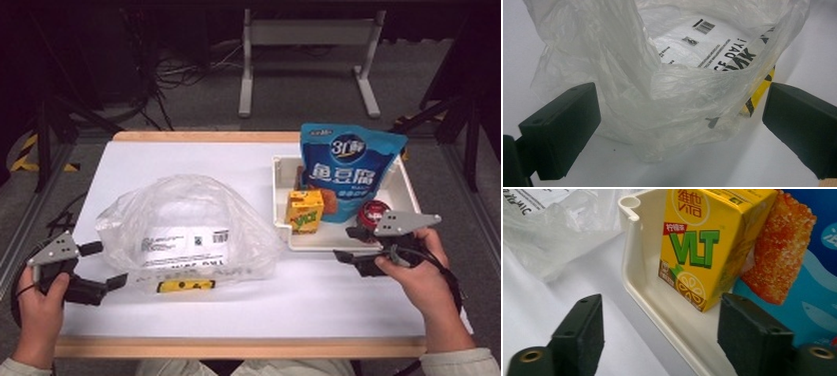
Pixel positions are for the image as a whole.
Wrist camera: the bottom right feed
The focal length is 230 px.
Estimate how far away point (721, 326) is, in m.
0.10
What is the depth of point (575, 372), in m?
0.07
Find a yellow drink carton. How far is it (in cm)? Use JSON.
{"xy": [706, 235], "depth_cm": 16.7}
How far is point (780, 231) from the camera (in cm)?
15.7
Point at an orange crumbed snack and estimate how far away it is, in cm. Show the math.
Position in the image: (777, 251)
Edges: (762, 298), (794, 198)
Span in pixels = sqrt((794 - 762)**2 + (298 - 198)**2) = 105 px
Real span ~ 7.6 cm
Depth = focal length * real span / span in pixels = 230 * 7.6 / 105 = 16.6 cm
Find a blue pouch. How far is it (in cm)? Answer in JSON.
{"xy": [836, 247], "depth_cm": 13.2}
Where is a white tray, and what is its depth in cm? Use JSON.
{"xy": [667, 311], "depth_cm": 21.9}
